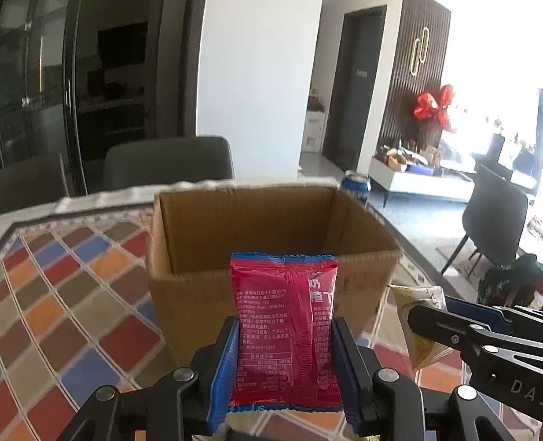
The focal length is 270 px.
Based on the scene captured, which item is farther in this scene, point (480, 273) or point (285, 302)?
point (480, 273)

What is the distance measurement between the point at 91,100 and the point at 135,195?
3112 mm

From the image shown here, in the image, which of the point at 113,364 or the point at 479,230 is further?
the point at 479,230

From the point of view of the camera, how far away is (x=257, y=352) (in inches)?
3.92

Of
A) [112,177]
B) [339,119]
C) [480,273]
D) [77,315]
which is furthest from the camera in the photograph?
[339,119]

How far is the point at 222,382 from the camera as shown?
0.242ft

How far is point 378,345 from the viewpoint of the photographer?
30.4cm

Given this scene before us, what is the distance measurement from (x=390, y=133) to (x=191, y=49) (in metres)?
2.040

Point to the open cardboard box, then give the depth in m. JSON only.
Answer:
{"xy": [262, 221], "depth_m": 0.343}

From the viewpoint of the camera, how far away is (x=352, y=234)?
32.6 cm

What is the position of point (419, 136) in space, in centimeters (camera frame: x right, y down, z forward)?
(150.6, -91.8, 241.9)

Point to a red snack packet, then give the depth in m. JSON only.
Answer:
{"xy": [286, 331], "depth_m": 0.104}

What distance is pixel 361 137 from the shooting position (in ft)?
9.709

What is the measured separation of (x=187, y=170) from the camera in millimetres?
708

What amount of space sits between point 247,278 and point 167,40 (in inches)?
61.62

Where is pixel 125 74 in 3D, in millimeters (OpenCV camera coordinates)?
(-1798, -1858, 2640)

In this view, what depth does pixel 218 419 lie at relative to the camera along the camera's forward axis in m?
0.062

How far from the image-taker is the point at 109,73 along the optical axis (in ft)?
8.435

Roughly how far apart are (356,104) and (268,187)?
318.4cm
